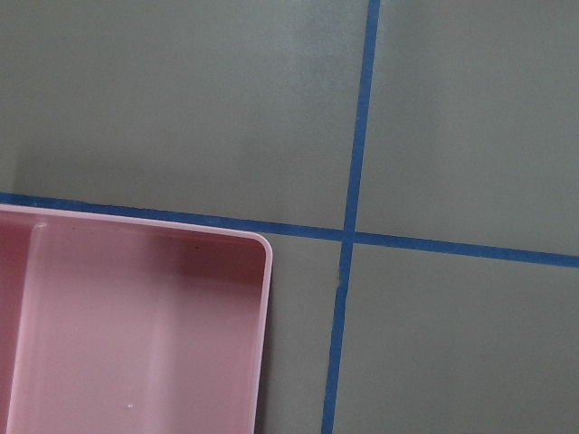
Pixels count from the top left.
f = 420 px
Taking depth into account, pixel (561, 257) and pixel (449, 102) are 168 mm apart.
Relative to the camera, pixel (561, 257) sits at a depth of 366 mm.
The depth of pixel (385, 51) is 383 mm.
